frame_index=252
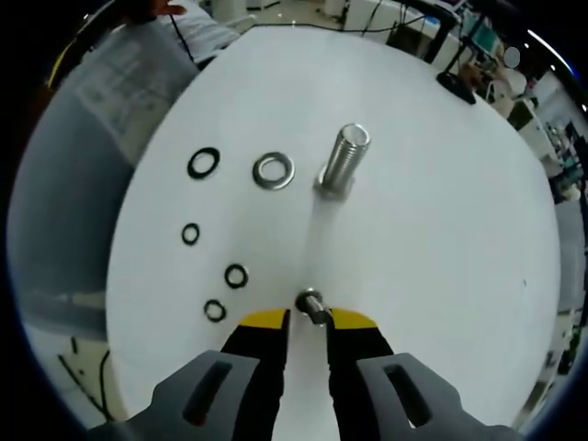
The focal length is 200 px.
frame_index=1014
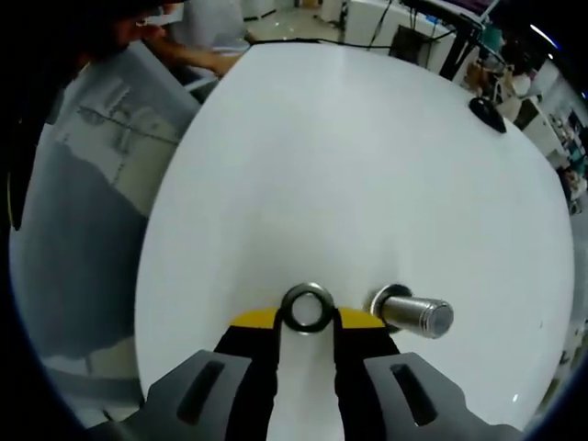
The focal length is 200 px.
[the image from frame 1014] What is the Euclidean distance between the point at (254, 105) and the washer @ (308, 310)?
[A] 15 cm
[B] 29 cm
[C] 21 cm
C
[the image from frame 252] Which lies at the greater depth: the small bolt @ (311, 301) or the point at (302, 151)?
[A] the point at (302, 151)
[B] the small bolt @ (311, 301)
A
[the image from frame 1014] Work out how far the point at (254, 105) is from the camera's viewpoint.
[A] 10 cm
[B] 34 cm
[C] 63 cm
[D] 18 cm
D
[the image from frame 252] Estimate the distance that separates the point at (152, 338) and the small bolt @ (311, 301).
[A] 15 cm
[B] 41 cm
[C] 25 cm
A
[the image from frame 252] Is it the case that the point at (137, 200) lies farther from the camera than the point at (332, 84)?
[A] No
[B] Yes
A
